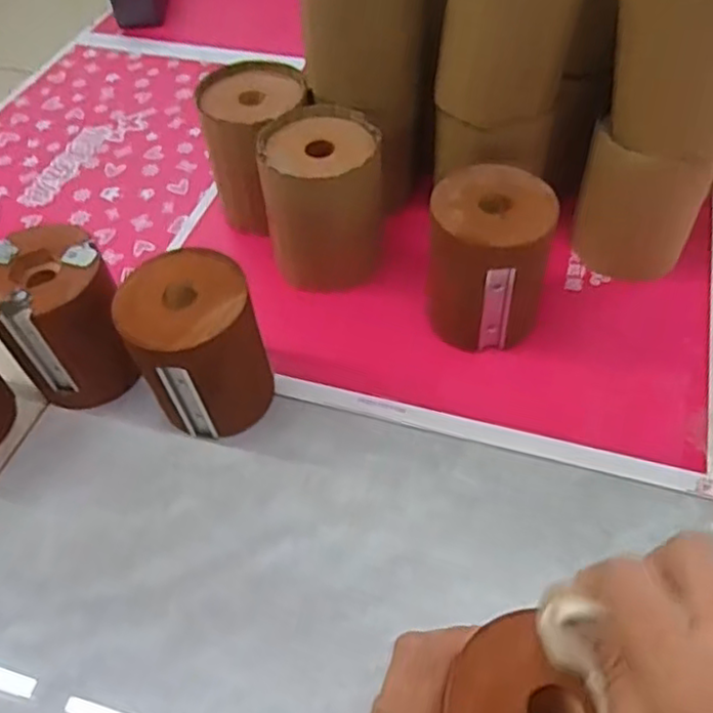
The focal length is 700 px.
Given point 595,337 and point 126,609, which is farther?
point 595,337

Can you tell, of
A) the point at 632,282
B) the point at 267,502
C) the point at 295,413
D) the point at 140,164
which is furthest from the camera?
the point at 140,164

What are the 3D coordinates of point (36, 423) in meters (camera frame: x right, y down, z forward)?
(-0.220, 0.046, 0.483)

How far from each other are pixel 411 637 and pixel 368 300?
270 mm

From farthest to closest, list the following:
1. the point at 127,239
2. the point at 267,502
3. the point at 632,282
the point at 127,239 > the point at 632,282 > the point at 267,502

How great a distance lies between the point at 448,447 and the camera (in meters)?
0.45

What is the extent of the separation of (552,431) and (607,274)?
15.1cm

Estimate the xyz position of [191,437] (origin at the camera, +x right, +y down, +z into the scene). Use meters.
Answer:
(-0.109, 0.054, 0.463)

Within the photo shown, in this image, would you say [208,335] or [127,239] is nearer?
[208,335]

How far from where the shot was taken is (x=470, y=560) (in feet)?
1.33

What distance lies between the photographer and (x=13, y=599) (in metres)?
0.40

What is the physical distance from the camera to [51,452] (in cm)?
46.7

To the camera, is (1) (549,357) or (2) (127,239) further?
(2) (127,239)

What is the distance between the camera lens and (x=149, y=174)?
65.1cm

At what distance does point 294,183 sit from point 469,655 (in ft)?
1.02

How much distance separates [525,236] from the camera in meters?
0.42

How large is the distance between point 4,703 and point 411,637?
222 millimetres

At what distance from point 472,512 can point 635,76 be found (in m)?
0.28

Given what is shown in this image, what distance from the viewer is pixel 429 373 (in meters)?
0.49

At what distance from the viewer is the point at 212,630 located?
383 millimetres

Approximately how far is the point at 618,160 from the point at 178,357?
311 mm

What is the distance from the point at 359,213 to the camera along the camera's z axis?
19.38 inches

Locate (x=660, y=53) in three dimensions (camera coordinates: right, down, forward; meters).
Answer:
(0.176, -0.175, 0.407)
